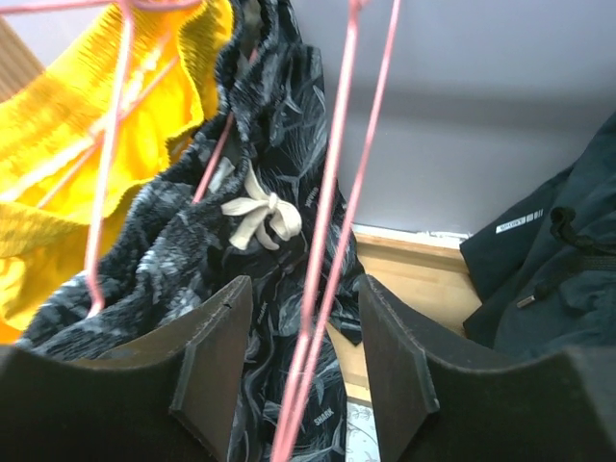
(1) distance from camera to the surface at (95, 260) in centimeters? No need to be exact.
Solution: 19 centimeters
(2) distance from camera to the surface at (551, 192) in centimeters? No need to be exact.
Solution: 49 centimeters
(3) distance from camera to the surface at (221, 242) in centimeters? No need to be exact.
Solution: 29 centimeters
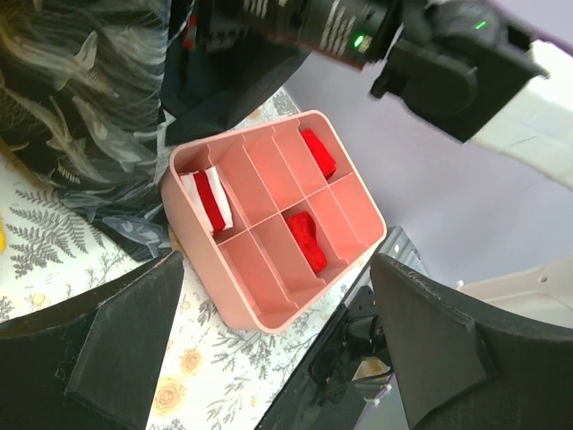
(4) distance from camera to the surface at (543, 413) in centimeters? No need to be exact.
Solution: 6 centimeters
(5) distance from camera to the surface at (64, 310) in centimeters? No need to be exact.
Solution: 8 centimeters
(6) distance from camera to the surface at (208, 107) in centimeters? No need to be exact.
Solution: 50 centimeters
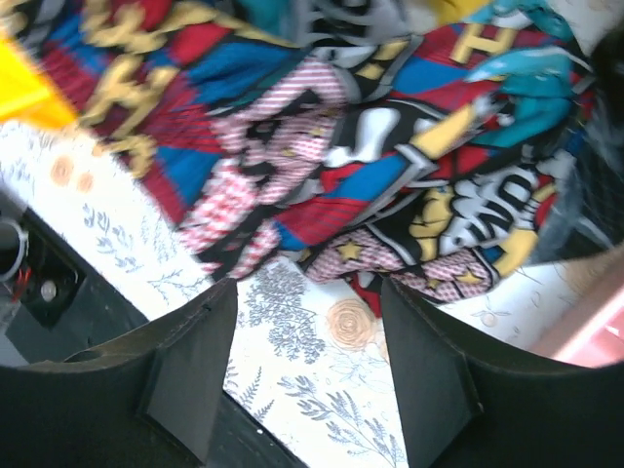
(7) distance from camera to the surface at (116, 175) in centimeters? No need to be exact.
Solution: 39 centimeters
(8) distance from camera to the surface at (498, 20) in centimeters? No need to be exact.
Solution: 25 centimeters
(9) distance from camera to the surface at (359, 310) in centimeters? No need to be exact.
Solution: 29 centimeters
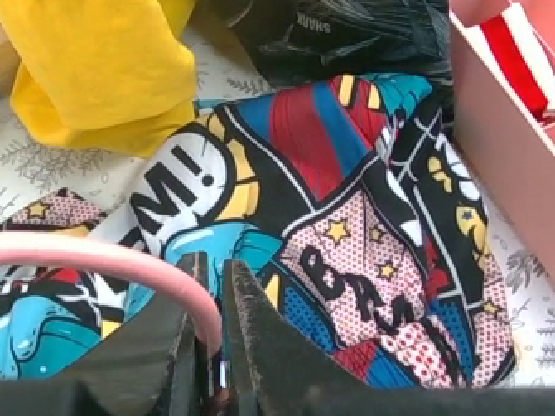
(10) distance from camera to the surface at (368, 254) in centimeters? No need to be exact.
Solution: 36 centimeters
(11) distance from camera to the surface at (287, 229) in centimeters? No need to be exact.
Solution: 37 centimeters
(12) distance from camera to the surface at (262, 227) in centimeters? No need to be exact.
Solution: 37 centimeters
